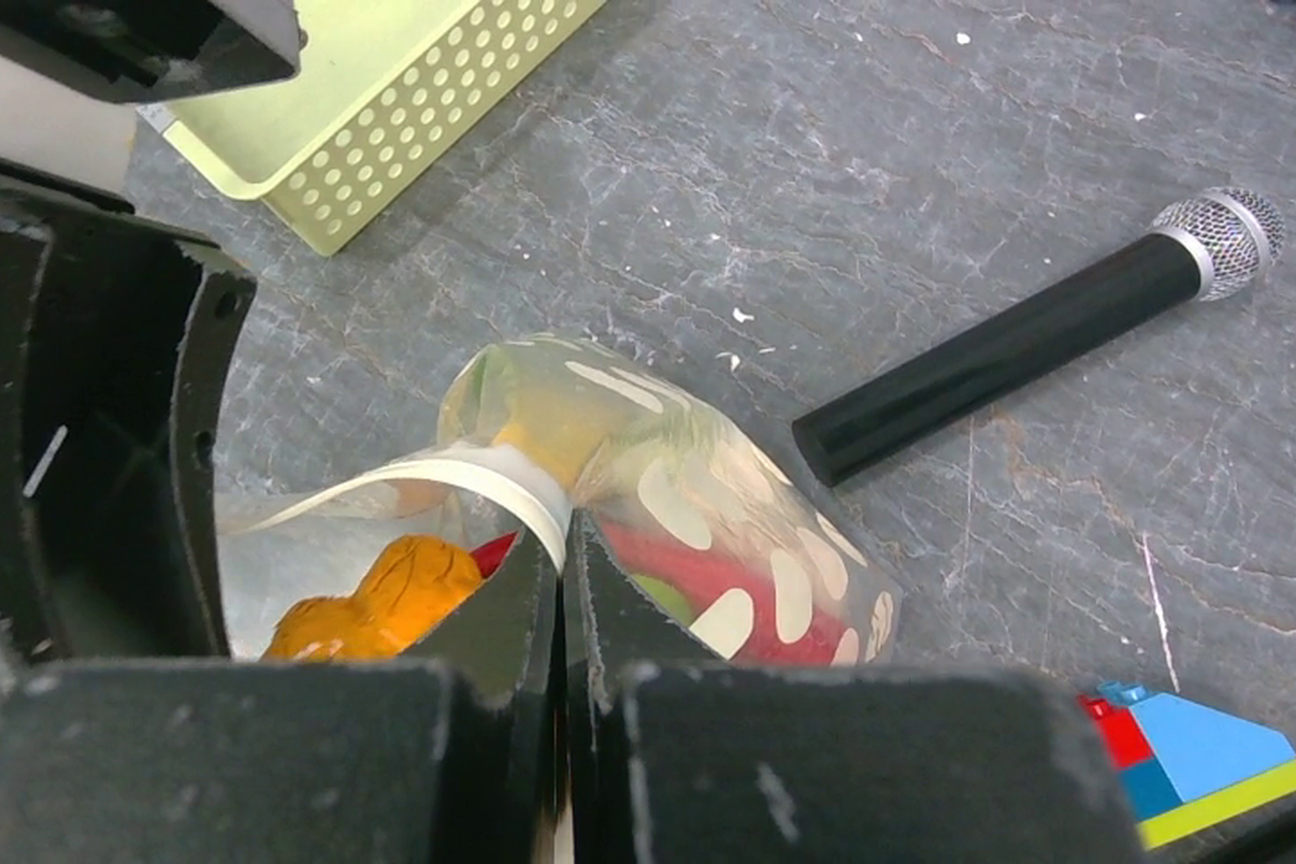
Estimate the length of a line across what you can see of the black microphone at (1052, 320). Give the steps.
Physical size ≈ 22.5 cm
Endpoints: (797, 444), (1277, 213)
Size in the image = √((1277 - 797)² + (444 - 213)²) = 533 px
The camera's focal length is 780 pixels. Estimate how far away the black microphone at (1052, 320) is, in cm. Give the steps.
Depth = focal length · physical size / size in the image = 780 · 22.5 / 533 = 32.9 cm
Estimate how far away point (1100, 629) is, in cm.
34.5
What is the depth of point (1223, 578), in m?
0.344
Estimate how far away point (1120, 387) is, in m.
0.369
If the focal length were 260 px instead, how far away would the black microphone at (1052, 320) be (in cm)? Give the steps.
Depth = focal length · physical size / size in the image = 260 · 22.5 / 533 = 11.0 cm
